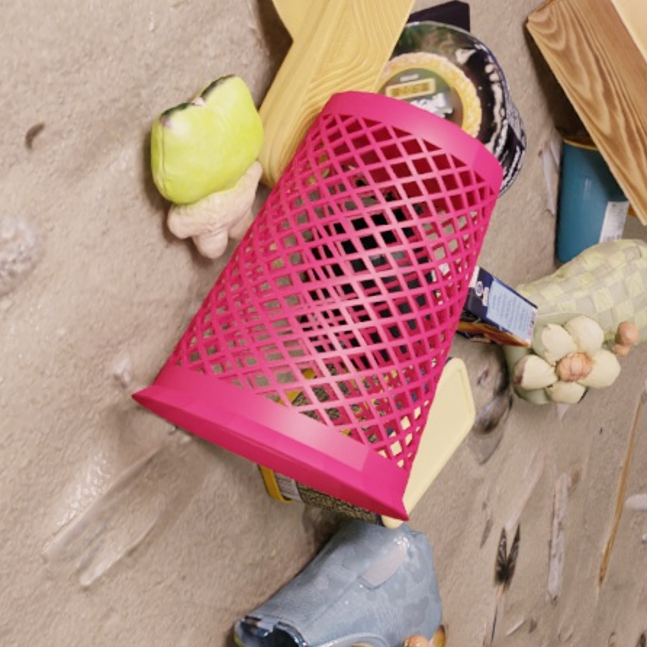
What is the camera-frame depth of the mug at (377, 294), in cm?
96.5
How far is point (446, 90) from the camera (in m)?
0.940
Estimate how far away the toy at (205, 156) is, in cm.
83.9
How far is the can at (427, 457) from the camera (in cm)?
97.6
